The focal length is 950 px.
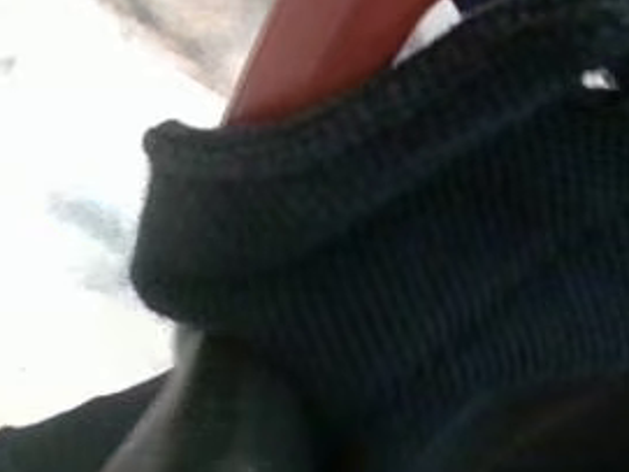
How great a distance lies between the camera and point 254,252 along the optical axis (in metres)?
0.068

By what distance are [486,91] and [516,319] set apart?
1.7 centimetres

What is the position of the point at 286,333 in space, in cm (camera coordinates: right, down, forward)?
(-0.2, 0.7, 6.9)

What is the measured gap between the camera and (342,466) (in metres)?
0.072

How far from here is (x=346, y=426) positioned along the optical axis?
71mm

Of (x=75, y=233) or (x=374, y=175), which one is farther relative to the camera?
(x=75, y=233)

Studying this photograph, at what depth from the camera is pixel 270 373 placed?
7.0 centimetres

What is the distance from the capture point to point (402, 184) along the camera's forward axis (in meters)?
0.064

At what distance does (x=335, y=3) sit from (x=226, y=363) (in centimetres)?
2.7

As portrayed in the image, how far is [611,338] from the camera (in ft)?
0.220

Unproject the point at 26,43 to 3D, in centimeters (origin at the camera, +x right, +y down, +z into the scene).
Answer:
(-27.3, -18.5, 93.1)

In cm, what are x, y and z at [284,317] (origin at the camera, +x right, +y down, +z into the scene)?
(-0.2, 0.6, 6.9)

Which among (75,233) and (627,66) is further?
(75,233)

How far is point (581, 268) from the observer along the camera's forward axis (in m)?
0.066

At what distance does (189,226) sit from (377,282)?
0.55 inches

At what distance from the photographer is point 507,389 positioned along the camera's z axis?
0.227ft

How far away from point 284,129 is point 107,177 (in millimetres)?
849

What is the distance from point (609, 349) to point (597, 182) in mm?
13

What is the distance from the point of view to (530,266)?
0.066 meters

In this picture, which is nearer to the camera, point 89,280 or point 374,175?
point 374,175
